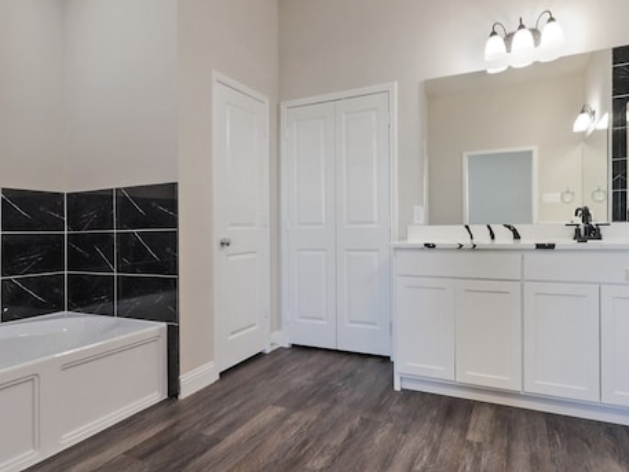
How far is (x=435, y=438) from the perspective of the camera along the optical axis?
191 centimetres

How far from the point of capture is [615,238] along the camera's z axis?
2359 millimetres

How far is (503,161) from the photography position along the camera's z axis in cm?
262

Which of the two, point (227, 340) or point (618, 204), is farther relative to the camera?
point (227, 340)

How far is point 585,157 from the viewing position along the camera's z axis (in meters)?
2.40

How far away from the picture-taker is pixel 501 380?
2.20 metres

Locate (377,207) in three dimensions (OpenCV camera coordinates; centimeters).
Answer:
(46, -21, 301)

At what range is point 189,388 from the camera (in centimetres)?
242

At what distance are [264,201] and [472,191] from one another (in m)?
1.51

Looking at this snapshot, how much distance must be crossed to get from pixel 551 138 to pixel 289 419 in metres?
2.21

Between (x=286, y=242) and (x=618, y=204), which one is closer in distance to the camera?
(x=618, y=204)

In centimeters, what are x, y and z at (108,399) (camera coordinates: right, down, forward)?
(-104, 82, 208)

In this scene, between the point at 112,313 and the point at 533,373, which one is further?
the point at 112,313

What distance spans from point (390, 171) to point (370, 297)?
0.94m

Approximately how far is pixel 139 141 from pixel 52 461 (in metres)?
1.72

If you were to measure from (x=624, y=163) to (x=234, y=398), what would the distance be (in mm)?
2577

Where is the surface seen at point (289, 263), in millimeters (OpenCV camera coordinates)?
(-201, 220, 3336)

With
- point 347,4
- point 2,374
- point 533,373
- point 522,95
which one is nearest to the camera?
point 2,374

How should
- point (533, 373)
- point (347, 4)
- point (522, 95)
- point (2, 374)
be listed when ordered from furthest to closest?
point (347, 4)
point (522, 95)
point (533, 373)
point (2, 374)

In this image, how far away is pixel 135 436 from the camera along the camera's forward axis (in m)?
1.95

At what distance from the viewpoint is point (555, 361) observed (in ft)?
6.87

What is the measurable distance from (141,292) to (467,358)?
6.32ft

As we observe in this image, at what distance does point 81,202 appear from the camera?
281cm
